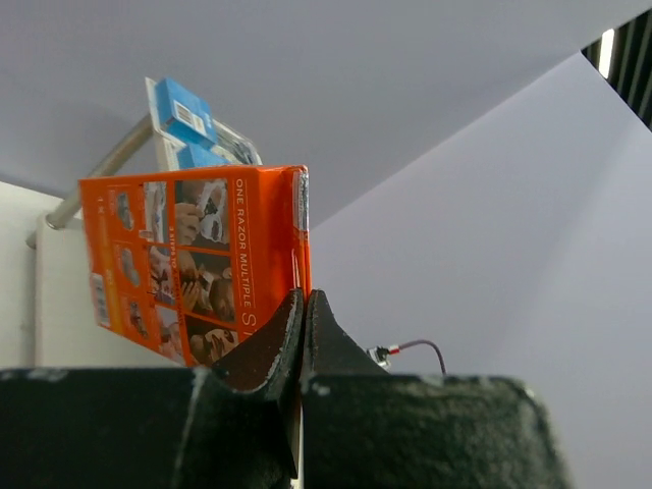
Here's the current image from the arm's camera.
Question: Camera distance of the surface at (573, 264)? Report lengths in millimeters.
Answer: 821 millimeters

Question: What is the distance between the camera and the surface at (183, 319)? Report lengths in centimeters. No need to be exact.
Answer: 19 centimeters

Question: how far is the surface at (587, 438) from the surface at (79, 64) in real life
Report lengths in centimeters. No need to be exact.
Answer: 106 centimeters

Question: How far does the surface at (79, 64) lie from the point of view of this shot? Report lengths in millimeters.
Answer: 538 millimeters

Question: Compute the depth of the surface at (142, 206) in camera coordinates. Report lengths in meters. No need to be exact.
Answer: 0.20 meters

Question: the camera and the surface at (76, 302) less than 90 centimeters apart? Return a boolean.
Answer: true

